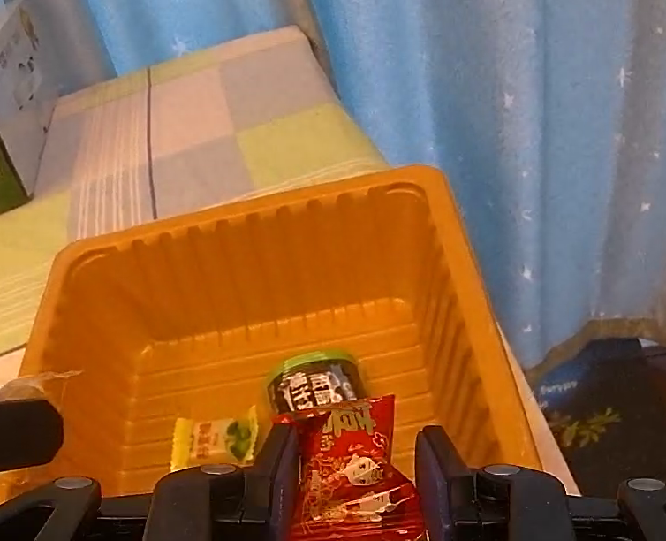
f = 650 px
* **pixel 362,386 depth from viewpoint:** 31 centimetres
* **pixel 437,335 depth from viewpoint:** 30 centimetres
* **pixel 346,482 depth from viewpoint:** 13 centimetres
